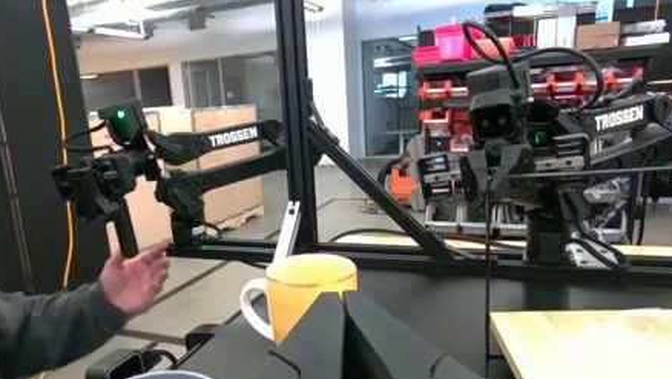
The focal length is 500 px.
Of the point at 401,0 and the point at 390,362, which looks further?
the point at 401,0

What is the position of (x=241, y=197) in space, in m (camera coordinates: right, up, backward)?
(-0.789, -0.066, -4.100)

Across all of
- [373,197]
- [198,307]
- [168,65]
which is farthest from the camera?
[168,65]

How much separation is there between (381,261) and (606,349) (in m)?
0.392

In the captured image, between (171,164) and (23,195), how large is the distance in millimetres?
1885

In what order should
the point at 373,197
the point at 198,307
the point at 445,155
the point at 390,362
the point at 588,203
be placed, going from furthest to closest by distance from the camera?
the point at 198,307, the point at 373,197, the point at 588,203, the point at 445,155, the point at 390,362

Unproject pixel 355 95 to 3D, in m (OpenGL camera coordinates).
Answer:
(0.180, 0.940, -5.169)

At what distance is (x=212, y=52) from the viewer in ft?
16.538

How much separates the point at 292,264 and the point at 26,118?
2344 mm

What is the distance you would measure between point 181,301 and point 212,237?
2.236 meters

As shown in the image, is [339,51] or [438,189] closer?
[438,189]

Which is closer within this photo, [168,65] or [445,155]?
[445,155]

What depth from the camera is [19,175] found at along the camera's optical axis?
2239 mm

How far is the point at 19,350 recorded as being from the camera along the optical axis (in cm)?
60.9

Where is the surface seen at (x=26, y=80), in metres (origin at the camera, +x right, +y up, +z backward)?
(-1.473, 0.522, -2.279)

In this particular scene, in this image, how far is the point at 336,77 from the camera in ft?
16.958

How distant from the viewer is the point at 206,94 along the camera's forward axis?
5.086 metres

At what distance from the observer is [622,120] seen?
70.9cm

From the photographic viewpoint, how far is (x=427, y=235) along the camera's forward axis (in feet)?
2.474

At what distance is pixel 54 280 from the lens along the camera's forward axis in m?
2.415

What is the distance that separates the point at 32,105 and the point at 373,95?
3.432 meters

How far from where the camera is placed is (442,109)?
2.600 m

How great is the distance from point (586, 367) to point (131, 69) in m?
5.297
